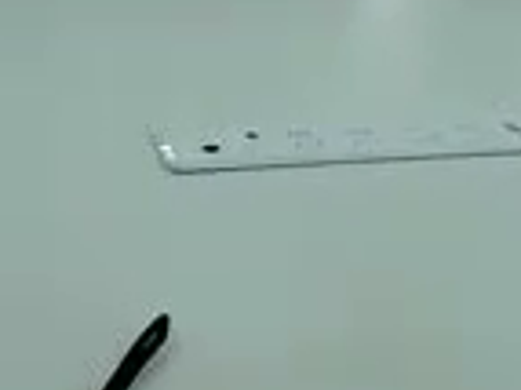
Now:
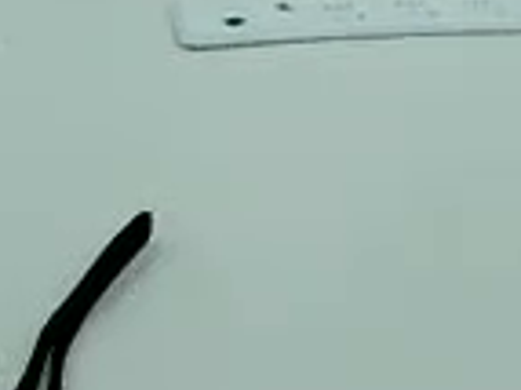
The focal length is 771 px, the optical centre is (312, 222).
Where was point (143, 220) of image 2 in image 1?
[163, 321]
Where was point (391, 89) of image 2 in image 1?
[347, 210]
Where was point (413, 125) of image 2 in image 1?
[367, 242]
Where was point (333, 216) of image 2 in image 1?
[307, 319]
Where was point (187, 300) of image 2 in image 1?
[199, 384]
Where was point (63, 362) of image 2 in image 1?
out of view
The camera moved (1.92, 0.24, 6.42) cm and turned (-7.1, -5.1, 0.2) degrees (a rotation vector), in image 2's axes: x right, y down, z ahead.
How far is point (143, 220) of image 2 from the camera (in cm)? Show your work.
In image 1: (163, 321)
Lens distortion: small
With the camera's turn undone = (163, 321) rotated by (7.1, 5.1, -0.2) degrees = (234, 225)
Shift in x = 234 − 143 = 91 px
Pixels from centre = 234 − 312 = -78 px
Depth = (focal length × move right − pixels from centre × move ahead) / shift = (771 × 1.92 − (-78) × 6.42) / 91 = (1480.32 − (-500.76)) / 91 = 1981.08 / 91 = 21.8 cm
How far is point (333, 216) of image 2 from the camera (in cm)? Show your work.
In image 1: (307, 319)
Lens distortion: small
With the camera's turn undone = (307, 319) rotated by (7.1, 5.1, -0.2) degrees = (376, 223)
Shift in x = 376 − 333 = 43 px
Pixels from centre = 376 − 312 = 64 px
Depth = (focal length × move right − pixels from centre × move ahead) / shift = (771 × 1.92 − 64 × 6.42) / 43 = (1480.32 − 410.88) / 43 = 1069.44 / 43 = 24.9 cm
